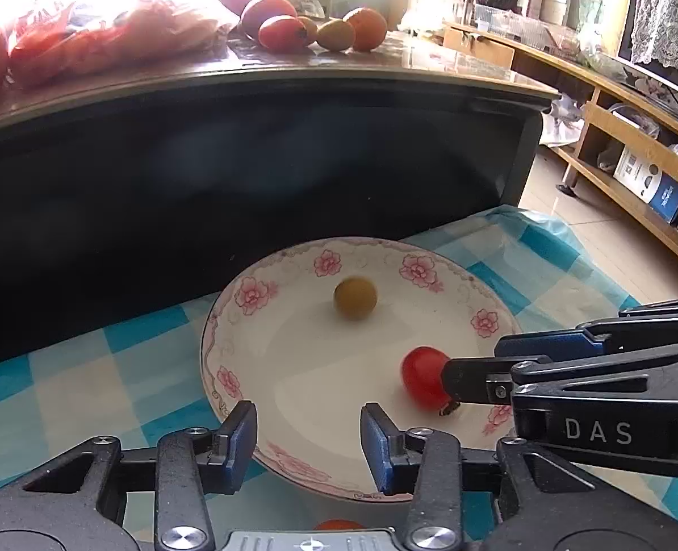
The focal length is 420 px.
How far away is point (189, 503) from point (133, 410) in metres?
0.168

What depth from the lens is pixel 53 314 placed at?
229 millimetres

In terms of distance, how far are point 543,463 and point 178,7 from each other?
317 mm

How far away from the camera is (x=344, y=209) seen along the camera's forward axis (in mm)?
305

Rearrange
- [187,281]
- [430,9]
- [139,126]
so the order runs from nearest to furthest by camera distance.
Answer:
[139,126]
[187,281]
[430,9]

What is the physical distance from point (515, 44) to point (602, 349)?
4.777ft

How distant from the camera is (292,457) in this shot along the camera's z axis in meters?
0.181

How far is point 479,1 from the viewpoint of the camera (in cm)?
145.8

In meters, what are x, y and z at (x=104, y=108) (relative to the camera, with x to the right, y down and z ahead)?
(-0.122, -0.092, 0.190)

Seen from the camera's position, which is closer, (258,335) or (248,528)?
(248,528)

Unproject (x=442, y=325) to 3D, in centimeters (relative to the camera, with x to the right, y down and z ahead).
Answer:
(6.7, 3.2, 26.7)

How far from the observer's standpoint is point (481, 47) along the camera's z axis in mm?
1387

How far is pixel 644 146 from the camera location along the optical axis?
0.849 meters

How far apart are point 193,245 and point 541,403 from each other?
22.4 centimetres

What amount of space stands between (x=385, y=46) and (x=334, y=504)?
0.363 m

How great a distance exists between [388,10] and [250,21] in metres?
2.559

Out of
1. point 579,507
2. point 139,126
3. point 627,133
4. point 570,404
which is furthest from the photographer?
point 627,133

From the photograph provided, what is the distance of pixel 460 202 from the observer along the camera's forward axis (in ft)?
1.199

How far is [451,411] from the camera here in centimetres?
21.6

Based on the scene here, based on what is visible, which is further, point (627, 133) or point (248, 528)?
point (627, 133)

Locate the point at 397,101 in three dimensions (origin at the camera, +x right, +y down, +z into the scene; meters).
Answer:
(0.040, -0.118, 0.269)

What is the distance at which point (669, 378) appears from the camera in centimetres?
7.8

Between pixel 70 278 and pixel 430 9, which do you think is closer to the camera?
pixel 70 278
